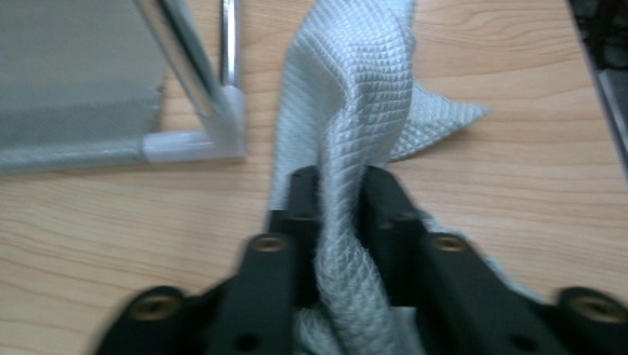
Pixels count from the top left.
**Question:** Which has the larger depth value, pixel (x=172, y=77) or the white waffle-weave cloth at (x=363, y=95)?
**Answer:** Measured from the camera, the farther of pixel (x=172, y=77) and the white waffle-weave cloth at (x=363, y=95) is pixel (x=172, y=77).

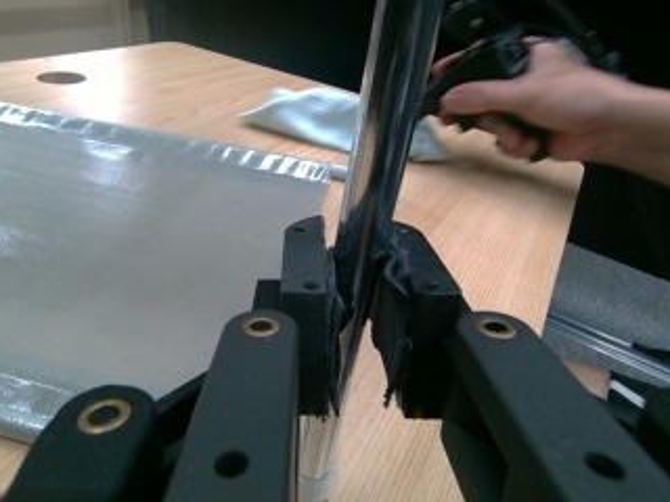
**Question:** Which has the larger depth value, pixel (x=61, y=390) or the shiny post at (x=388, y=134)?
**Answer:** Measured from the camera, the farther of pixel (x=61, y=390) and the shiny post at (x=388, y=134) is pixel (x=61, y=390).

